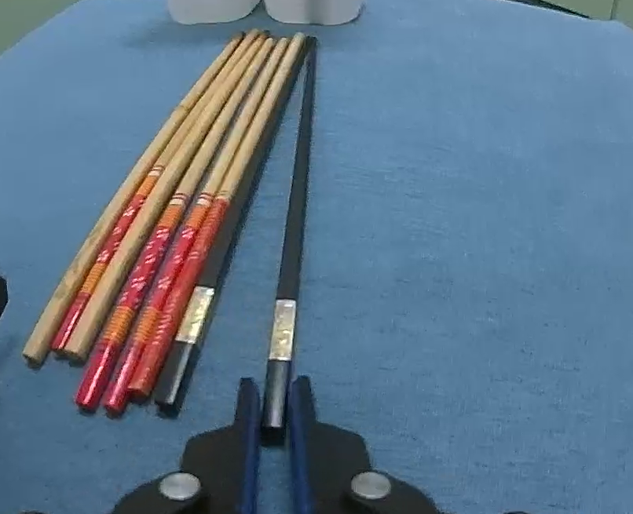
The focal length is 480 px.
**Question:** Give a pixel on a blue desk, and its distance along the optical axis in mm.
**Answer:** column 547, row 251, 160 mm

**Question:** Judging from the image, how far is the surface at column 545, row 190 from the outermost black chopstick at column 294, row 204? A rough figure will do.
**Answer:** 103 mm

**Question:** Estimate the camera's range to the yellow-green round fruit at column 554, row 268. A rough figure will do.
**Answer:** Not found

